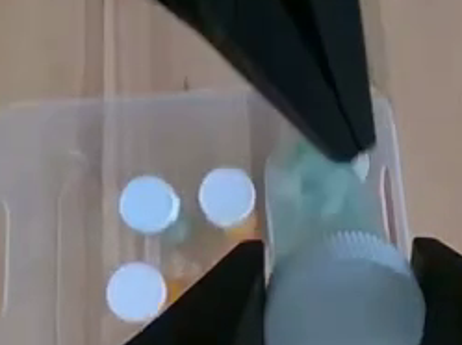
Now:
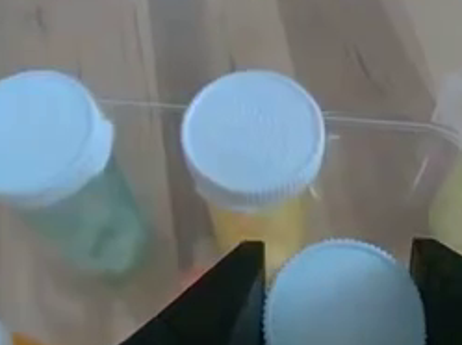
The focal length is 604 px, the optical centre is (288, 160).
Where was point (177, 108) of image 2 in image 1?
[258, 155]
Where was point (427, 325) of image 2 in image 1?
on the gripper
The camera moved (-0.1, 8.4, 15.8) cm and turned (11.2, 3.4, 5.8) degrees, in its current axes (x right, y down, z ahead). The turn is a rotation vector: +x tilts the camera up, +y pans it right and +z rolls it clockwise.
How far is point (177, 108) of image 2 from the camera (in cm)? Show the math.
Match in image 1: (258, 155)
Lens distortion: small
Without the rotation = (258, 155) rotated by (-11.2, -3.4, -5.8) degrees = (227, 280)
Disparity in y = 280 − 108 = 172 px
Pixels from centre = 280 − 160 = 120 px
Depth = (focal length × move down − pixels from centre × move ahead) / disparity = (604 × 8.4 − 120 × 15.8) / 172 = (5073.6 − 1896) / 172 = 3177.6 / 172 = 18.5 cm
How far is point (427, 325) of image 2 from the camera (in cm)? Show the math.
Match in image 1: it moves with the camera, so can't triangulate
Depth by eye ≈ 9.1 cm
